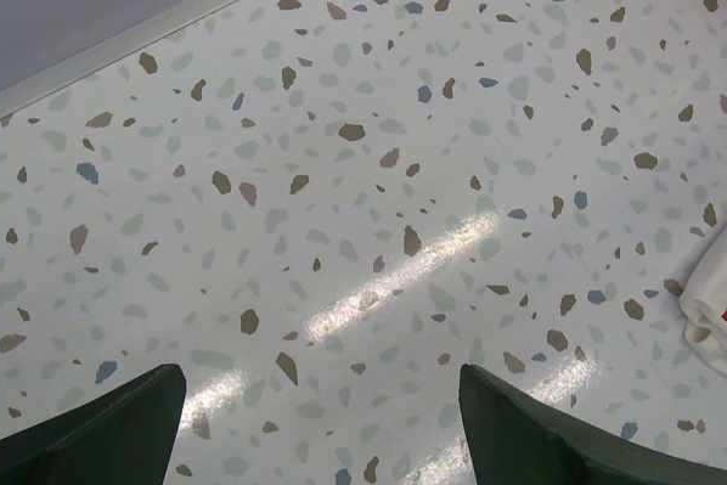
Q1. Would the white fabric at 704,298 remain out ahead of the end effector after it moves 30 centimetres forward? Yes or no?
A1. No.

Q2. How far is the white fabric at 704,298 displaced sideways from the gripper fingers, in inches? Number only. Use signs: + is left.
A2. -11.1

